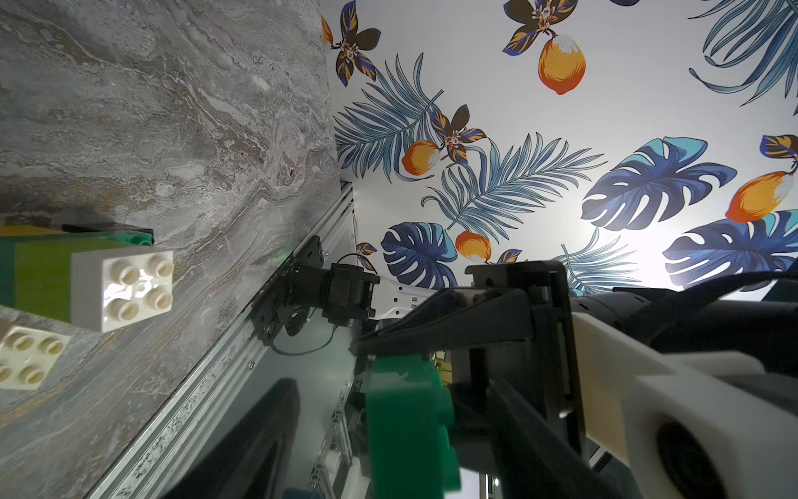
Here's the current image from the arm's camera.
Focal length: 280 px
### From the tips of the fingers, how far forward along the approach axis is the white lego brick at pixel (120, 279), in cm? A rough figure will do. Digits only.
4

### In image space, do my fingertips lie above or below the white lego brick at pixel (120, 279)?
below

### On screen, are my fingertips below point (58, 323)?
yes

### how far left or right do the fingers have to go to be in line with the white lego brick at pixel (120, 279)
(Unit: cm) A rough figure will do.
left by 13

